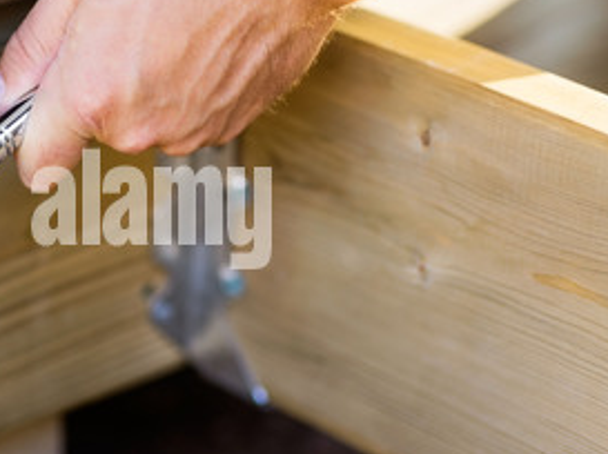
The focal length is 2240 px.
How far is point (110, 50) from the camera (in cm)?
95.6
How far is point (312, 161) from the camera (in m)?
1.086
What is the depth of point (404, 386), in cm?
109.1
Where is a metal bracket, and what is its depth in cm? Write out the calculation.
Position in the image: (206, 283)
Edges: (194, 152), (214, 383)
Apparent size = sqrt((214 - 194)**2 + (383 - 152)**2) = 232 px
Actual size ~ 12.1 cm
Depth = focal length * actual size / apparent size = 2240 * 12.1 / 232 = 116.8 cm
